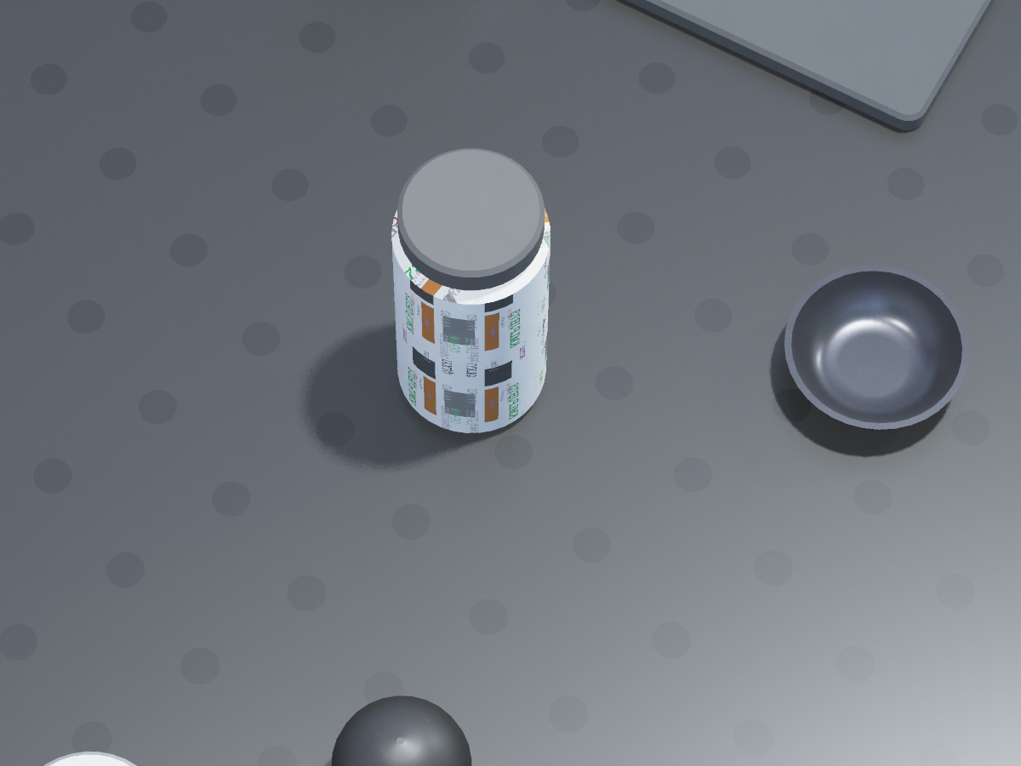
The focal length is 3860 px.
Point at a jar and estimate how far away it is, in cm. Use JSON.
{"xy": [471, 290], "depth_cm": 154.2}
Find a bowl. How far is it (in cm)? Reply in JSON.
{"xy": [876, 347], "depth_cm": 167.1}
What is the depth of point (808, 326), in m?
1.666
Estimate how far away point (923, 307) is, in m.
1.670
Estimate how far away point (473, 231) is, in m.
1.535
